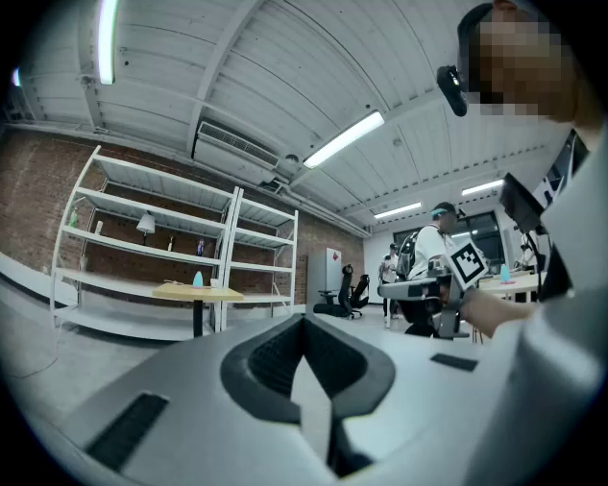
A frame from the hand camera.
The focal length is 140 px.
what depth is pixel column 335, row 283 at
(Unit: feet) No need to be exact.
9

Now find how far pixel column 365, row 250 is from the table at pixel column 197, row 295. (Unit: feet) No need to be exact.
18

what is distance of pixel column 396, row 177 to the camera
(Unit: feet) No need to be exact.
9

Check whether the distance from the camera to the table at pixel column 197, row 295 is below 5 feet. (yes/no)
Yes

